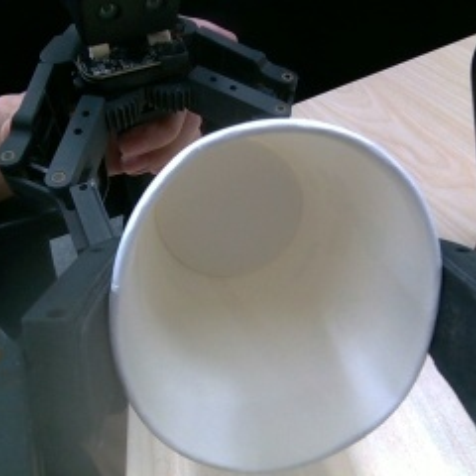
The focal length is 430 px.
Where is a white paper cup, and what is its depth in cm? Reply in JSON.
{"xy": [274, 296], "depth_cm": 13.7}
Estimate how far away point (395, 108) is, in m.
0.405
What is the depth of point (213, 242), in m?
0.146
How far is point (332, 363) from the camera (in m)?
0.103
